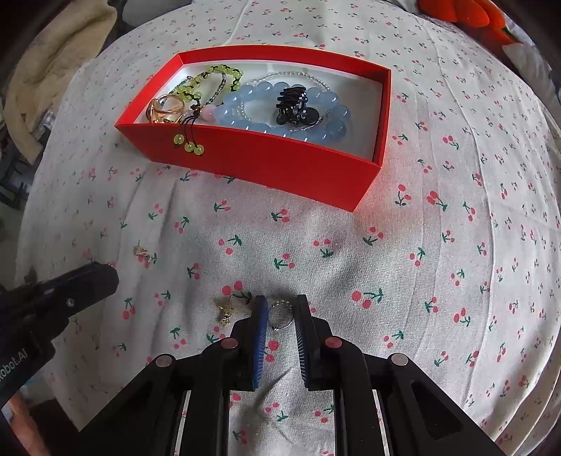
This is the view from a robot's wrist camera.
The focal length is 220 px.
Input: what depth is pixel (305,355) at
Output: 0.076 m
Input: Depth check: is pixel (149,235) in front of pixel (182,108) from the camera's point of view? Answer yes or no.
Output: No
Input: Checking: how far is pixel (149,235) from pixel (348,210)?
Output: 0.144 m
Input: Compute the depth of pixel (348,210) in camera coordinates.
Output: 0.135 m
